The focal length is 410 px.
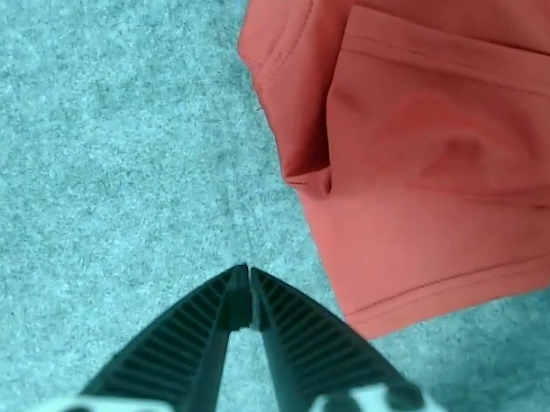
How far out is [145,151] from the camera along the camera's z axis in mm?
218

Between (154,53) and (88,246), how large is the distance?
0.113 meters

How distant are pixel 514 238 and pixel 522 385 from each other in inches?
3.28

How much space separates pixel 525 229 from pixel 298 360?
168mm

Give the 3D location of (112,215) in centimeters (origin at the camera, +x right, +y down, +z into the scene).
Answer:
(-9.1, 0.5, 22.7)

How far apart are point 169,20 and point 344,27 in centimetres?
8.6

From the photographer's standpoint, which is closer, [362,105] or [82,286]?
[362,105]

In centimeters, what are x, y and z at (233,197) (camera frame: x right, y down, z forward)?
(-2.2, -0.4, 21.8)

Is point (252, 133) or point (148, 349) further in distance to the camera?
point (252, 133)

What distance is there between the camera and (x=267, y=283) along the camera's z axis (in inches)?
4.76

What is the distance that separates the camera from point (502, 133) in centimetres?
19.4

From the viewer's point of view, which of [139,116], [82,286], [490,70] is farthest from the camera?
[82,286]

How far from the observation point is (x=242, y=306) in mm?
119

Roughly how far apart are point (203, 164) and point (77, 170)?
0.071m

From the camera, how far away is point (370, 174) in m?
0.202

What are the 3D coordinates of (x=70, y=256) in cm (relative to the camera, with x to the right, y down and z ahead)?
(-11.8, 2.9, 23.5)

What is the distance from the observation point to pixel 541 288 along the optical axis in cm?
21.0

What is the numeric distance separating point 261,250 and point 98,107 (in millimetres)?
115

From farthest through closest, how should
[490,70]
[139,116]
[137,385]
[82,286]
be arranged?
1. [82,286]
2. [139,116]
3. [490,70]
4. [137,385]

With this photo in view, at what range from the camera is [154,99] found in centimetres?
21.1

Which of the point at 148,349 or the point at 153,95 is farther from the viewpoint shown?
the point at 153,95

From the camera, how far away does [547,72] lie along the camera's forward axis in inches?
7.46

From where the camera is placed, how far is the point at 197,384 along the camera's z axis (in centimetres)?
8.5
